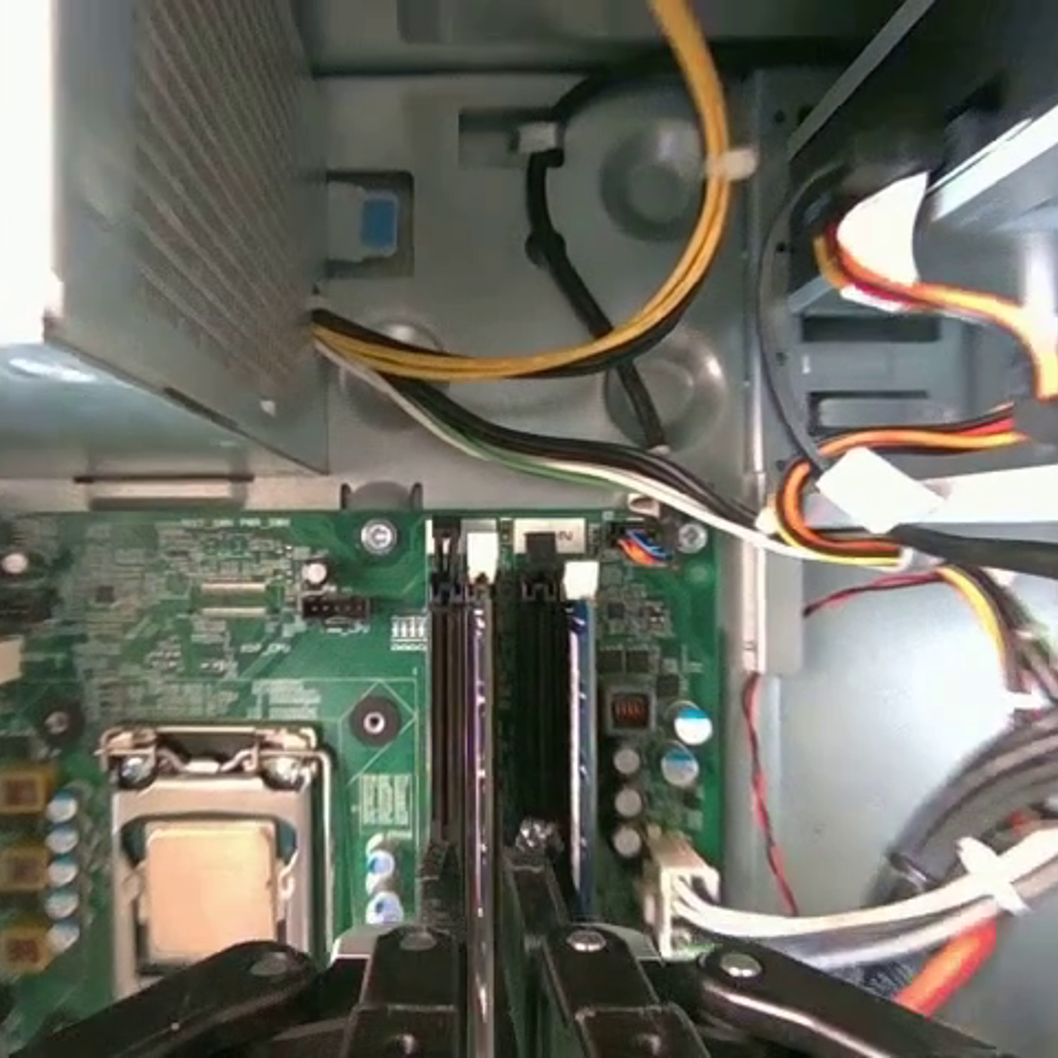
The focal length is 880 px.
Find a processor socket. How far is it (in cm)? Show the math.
Location: (223, 865)
Edges: (114, 862), (329, 848)
Size in the image = sqrt((329 - 114)^2 + (862 - 848)^2) = 215 px
True size ≈ 5.0 cm
Depth = focal length * true size / size in the image = 880 * 5.0 / 215 = 20.5 cm
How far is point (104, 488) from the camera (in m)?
0.210
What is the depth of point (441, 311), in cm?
21.4
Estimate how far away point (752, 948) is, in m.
0.105
